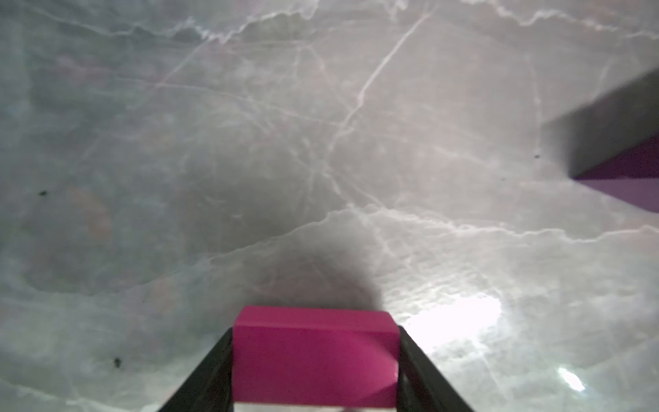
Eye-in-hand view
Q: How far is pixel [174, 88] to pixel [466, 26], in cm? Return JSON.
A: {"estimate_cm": 12.3}
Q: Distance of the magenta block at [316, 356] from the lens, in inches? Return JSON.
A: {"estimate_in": 3.1}
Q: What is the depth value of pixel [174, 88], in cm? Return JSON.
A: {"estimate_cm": 9.4}
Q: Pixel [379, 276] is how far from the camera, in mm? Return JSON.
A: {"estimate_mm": 103}
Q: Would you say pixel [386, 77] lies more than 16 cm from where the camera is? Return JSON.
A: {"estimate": false}
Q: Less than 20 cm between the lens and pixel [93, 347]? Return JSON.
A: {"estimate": true}
